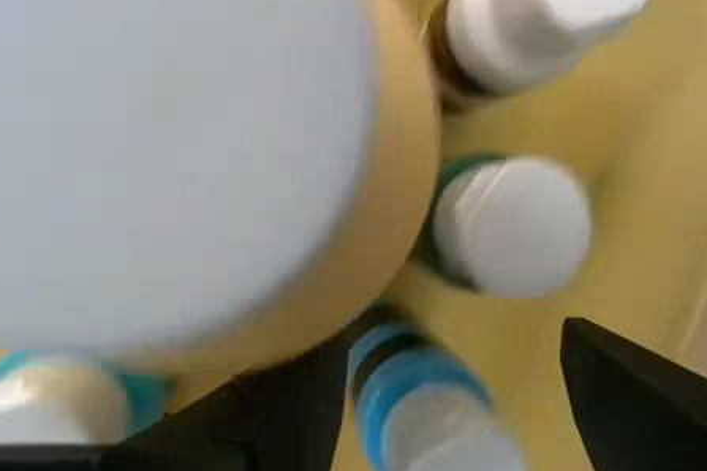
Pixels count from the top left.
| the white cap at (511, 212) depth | 9.6 centimeters |
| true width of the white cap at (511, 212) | 3.1 centimeters |
